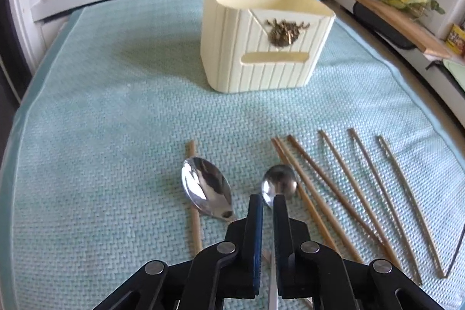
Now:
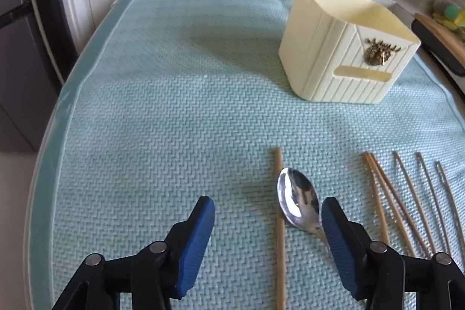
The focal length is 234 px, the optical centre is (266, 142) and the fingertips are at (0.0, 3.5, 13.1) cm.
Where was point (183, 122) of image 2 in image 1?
[109, 130]
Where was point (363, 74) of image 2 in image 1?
[276, 58]
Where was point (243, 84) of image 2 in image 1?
[162, 87]
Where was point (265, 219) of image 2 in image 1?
[178, 210]
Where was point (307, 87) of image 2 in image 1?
[220, 79]
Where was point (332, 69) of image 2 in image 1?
[238, 57]
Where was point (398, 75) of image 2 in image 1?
[318, 53]
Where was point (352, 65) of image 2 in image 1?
[259, 50]
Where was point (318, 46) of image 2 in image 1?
[218, 38]
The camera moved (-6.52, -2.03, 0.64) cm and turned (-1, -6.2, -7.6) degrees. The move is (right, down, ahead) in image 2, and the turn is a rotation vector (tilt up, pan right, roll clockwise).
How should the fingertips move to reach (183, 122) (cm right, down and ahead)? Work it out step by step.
Match in image 1: (109, 130)
Lens distortion: too large to triangulate
Depth by eye ~ 23.9 cm
Right of the camera ~ -8.9 cm
Down from the camera ~ -2.1 cm
From the fingertips = (right, down, depth) - fingertips = (-8.9, -2.1, 23.9) - (0.0, 3.5, 13.1) = (-8.9, -5.6, 10.8) cm
Between the fingers? no
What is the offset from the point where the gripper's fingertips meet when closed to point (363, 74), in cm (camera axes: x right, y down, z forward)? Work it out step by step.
Match in image 1: (276, 58)
Lens distortion: too large to triangulate
Depth by eye ~ 26.5 cm
Right of the camera ~ 12.1 cm
Down from the camera ~ -8.4 cm
From the fingertips = (right, down, depth) - fingertips = (12.1, -8.4, 26.5) - (0.0, 3.5, 13.1) = (12.1, -11.9, 13.4) cm
Between the fingers? no
